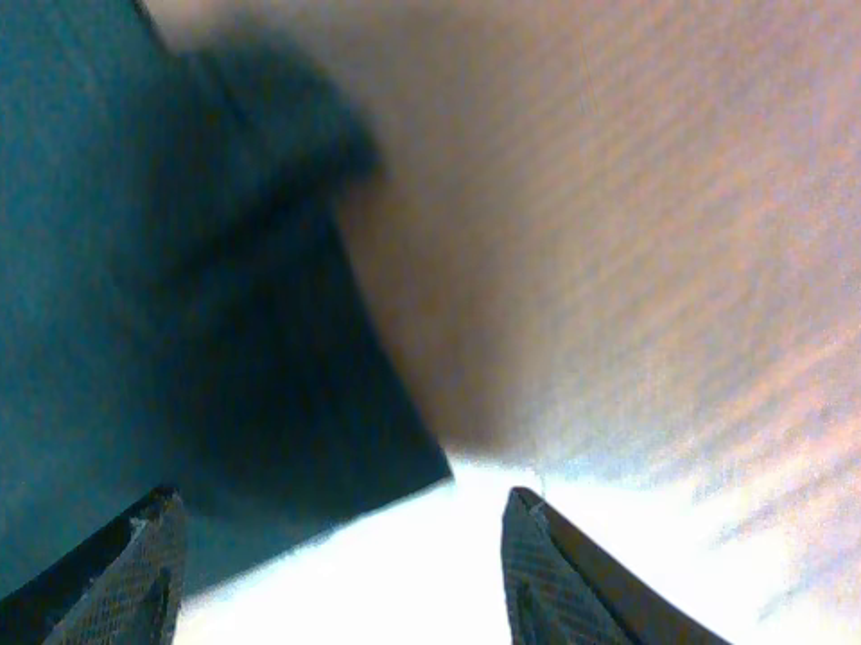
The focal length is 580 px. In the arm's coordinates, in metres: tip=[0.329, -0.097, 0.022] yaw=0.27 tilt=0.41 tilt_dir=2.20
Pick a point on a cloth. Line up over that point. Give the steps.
Cloth: pixel (76, 337)
Where the gripper would land: (367, 471)
Gap right in the picture: about -0.069 m
Gap up in the picture: about 0.028 m
Picture right, in the arm's axes = (cos(yaw), sin(yaw)) = (cos(0.27), sin(0.27)) = (0.964, 0.267)
Picture up, in the arm's axes = (-sin(yaw), cos(yaw)) = (-0.267, 0.964)
Move = gap right * picture right + gap up * picture up = -0.069 * (0.964, 0.267) + 0.028 * (-0.267, 0.964) = (-0.074, 0.009) m
Goal = tip + move = (0.329, -0.097) + (-0.074, 0.009) = (0.255, -0.088) m
Distance to move = sqrt((-0.074)^2 + 0.009^2) = 0.075 m
Lined up already (within 0.02 m)? 0.075 >= 0.02, so no
